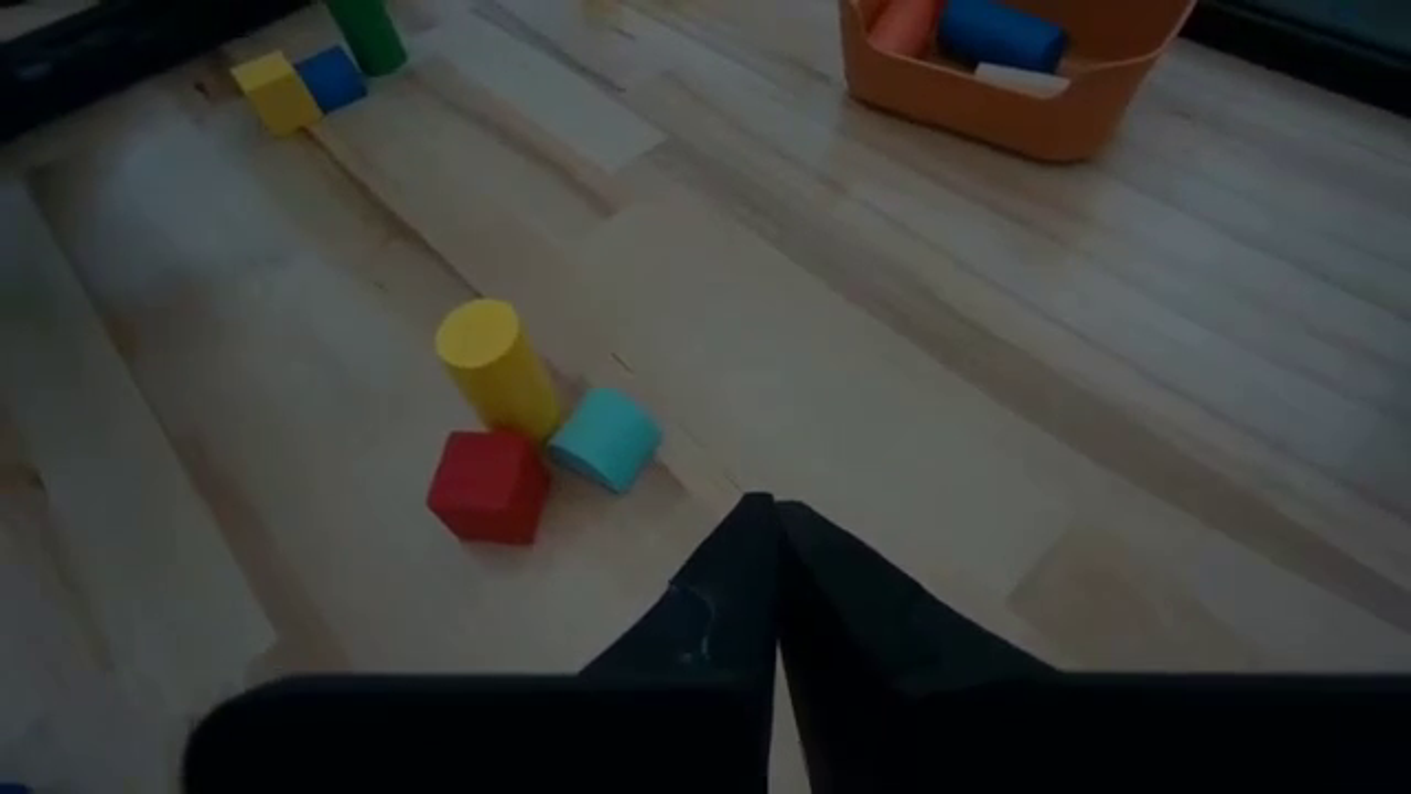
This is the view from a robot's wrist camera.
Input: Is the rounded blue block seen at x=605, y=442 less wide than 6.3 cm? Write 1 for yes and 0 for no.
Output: 1
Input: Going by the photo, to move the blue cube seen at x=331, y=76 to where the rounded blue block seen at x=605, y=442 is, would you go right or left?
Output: Right.
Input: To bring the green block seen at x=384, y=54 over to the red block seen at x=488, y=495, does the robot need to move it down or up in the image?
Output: Down.
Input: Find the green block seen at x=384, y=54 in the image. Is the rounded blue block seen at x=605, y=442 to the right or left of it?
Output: Right.
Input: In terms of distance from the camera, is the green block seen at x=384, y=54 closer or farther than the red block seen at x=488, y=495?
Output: Farther.
